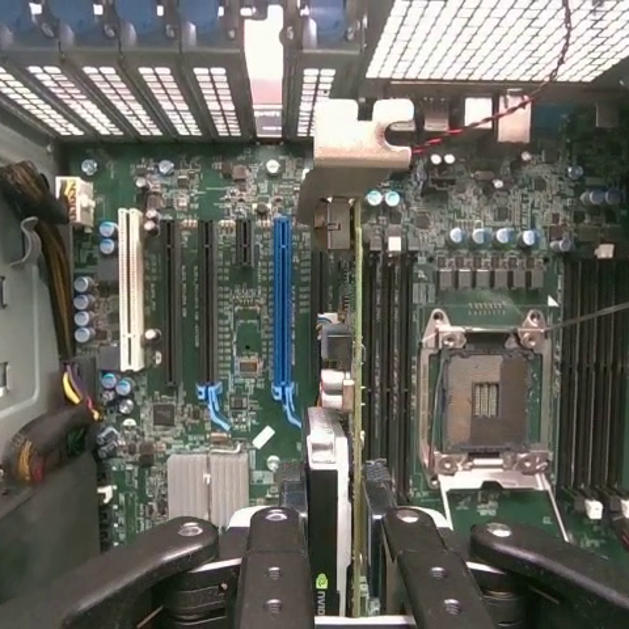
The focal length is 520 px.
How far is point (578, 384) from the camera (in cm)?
29.4
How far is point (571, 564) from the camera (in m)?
0.090
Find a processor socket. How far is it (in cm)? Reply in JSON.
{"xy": [478, 393], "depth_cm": 29.3}
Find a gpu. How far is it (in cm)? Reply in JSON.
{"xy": [329, 493], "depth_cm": 13.8}
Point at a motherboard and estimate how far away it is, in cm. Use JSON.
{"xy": [237, 264], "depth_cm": 28.1}
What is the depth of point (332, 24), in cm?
16.9
